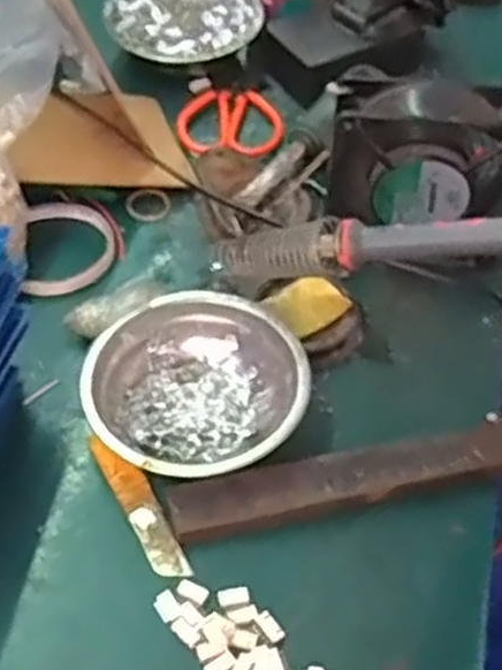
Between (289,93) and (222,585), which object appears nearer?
(222,585)

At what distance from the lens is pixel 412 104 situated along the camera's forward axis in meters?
0.577

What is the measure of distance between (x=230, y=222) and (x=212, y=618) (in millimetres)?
286

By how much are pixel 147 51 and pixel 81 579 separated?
44.7 centimetres

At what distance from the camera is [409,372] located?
0.564m

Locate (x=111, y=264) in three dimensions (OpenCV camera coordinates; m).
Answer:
(-0.098, -0.049, 0.614)

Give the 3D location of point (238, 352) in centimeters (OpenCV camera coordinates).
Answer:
(-0.8, 1.2, 54.7)

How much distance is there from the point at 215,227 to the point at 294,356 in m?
0.157

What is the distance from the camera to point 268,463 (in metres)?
0.498

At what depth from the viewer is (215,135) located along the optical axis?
0.709 m

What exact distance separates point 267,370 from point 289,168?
0.188 metres

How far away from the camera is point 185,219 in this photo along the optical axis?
0.646m

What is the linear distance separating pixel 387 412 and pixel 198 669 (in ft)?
0.656

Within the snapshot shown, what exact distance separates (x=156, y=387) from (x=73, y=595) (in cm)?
13.8

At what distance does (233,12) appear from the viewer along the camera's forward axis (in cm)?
75.5

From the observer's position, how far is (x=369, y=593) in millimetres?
465

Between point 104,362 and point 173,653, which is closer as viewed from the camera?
point 173,653

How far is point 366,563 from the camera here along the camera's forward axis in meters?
0.474

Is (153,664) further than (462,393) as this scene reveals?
No

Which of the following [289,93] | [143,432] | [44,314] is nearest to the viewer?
[143,432]

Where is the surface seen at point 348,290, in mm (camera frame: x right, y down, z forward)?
(65, -29, 592)

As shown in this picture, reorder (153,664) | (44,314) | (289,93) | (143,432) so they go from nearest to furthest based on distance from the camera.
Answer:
(153,664) < (143,432) < (44,314) < (289,93)

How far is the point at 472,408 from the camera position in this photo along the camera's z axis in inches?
21.40
